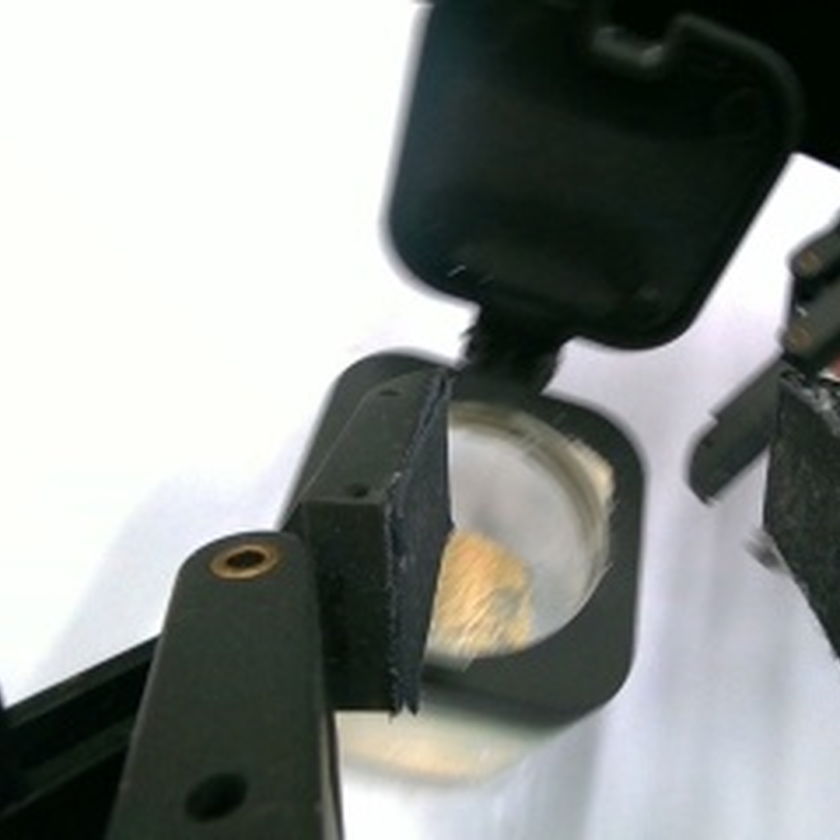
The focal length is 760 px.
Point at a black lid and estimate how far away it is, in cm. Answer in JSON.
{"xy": [600, 141], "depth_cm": 14.6}
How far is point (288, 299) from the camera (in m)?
0.28
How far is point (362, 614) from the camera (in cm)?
7.5
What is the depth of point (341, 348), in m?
0.27
